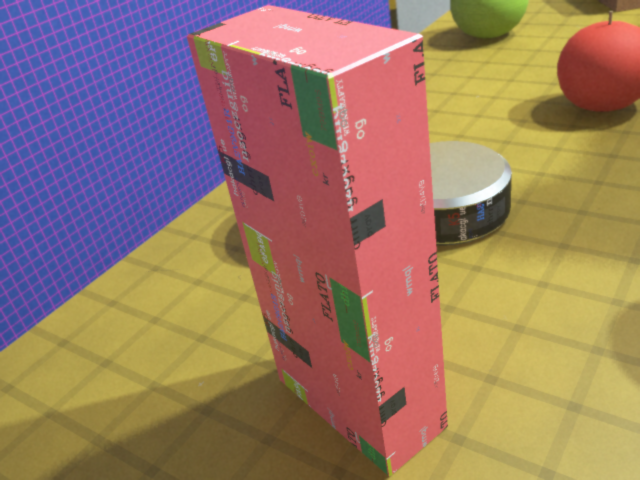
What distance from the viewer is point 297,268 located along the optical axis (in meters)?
0.255

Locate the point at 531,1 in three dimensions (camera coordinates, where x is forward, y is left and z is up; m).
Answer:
(0.797, -0.261, 0.294)

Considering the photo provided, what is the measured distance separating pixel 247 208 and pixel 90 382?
0.540ft

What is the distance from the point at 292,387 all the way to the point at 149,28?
452 millimetres

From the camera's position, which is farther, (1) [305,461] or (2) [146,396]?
(2) [146,396]

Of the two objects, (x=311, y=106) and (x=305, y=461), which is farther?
(x=305, y=461)

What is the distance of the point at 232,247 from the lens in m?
0.450

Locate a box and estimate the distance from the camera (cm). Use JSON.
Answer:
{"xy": [335, 214], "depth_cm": 21.2}

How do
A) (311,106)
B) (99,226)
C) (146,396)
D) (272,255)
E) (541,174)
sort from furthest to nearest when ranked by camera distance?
1. (99,226)
2. (541,174)
3. (146,396)
4. (272,255)
5. (311,106)

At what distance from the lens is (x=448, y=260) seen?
40.1 cm

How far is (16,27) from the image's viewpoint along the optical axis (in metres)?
0.531

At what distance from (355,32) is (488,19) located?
1.710 feet

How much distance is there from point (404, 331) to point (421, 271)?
2.5 centimetres

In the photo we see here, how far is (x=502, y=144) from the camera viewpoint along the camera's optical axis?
51.2cm

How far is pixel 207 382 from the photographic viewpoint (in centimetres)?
34.7

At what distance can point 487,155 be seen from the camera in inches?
16.93

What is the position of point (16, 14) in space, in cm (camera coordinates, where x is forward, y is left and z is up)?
(52.8, 24.8, 18.5)

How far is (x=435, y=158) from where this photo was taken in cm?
43.8
